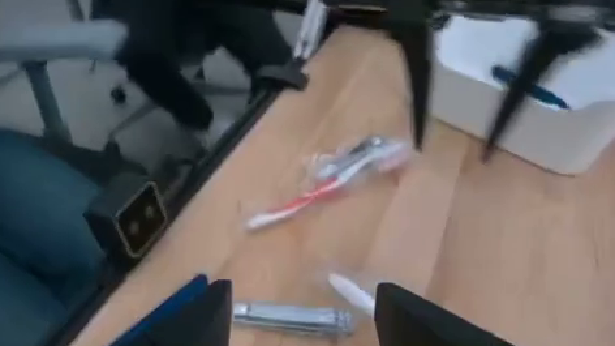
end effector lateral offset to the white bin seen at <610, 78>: right: 30 cm
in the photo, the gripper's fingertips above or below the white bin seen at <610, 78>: below
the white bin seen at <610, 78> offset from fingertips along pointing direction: 32 cm
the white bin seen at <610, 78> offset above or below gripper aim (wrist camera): up: 5 cm
